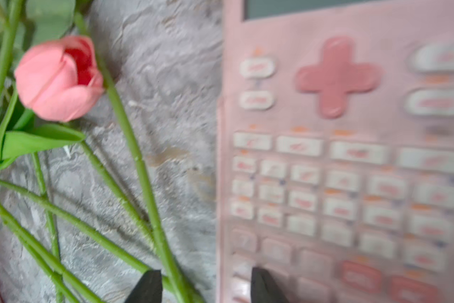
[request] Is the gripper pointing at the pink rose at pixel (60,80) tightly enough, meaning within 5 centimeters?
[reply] nope
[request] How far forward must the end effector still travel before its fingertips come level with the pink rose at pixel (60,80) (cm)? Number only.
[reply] 5.2
